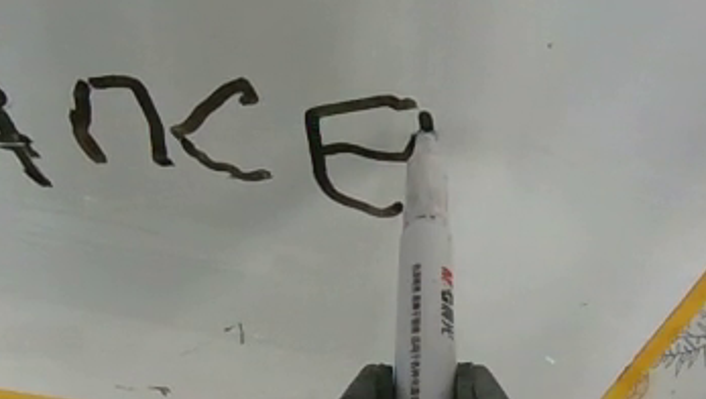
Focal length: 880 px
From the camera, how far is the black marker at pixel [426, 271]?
5.9 inches.
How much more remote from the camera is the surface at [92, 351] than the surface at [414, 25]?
3.3 inches.
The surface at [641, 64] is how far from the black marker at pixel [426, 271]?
2.4 inches.
